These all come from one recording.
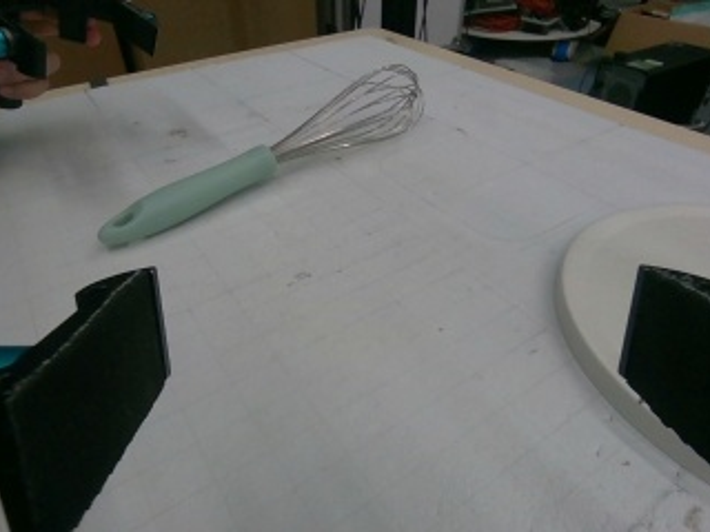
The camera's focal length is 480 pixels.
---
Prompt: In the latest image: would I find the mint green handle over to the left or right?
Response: left

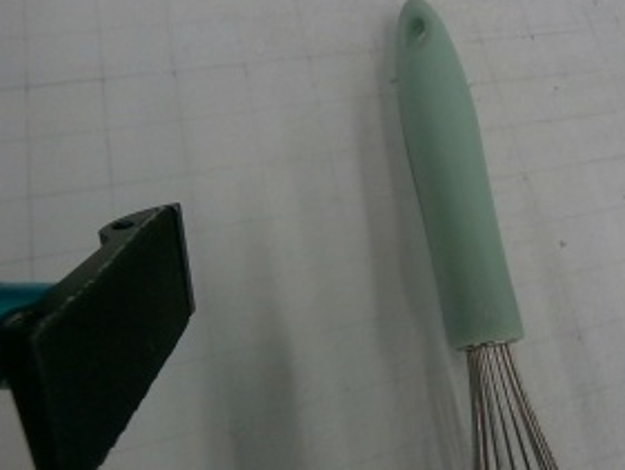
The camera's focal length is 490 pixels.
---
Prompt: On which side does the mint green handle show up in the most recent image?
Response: right

